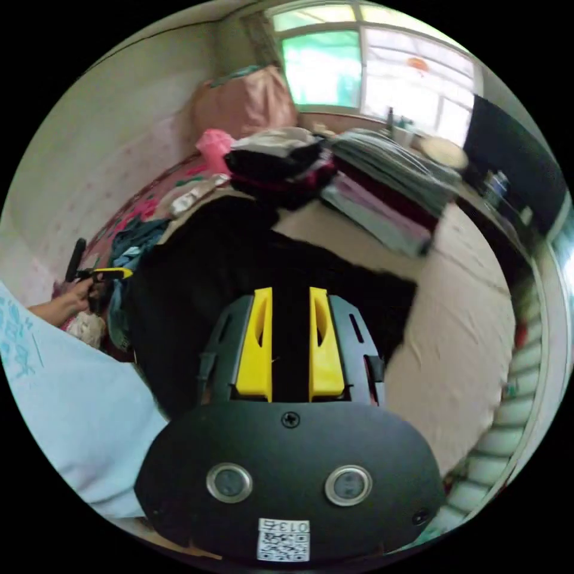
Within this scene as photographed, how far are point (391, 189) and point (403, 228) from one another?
10.9cm

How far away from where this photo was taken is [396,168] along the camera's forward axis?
0.984ft

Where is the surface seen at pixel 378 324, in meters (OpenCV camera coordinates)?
(0.191, 0.073, 0.322)

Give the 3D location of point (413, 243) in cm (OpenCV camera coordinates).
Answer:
(34.7, -13.2, 38.1)

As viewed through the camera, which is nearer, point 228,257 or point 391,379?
point 391,379

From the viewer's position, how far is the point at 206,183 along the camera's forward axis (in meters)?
0.803

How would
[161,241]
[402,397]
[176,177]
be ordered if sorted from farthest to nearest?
[176,177] > [161,241] > [402,397]

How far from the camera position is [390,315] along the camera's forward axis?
0.328 metres

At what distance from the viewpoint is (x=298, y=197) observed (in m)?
0.514

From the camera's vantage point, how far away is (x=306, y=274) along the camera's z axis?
394 millimetres

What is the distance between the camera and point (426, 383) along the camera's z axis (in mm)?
255

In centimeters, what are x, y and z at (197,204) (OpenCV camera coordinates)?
(-42.6, -40.4, 66.2)

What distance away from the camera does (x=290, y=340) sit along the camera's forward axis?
1.071 feet

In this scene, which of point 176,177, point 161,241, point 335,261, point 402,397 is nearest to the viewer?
point 402,397

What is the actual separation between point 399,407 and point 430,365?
11.9 cm

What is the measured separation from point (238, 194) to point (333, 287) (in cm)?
56.1

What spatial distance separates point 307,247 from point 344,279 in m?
0.134

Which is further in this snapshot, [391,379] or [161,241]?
[161,241]

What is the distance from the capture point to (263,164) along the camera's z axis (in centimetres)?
47.6

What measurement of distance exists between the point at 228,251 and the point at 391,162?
19.59 inches

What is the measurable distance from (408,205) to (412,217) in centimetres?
3.4

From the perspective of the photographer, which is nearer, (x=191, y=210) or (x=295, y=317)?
(x=295, y=317)

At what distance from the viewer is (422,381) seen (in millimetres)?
258
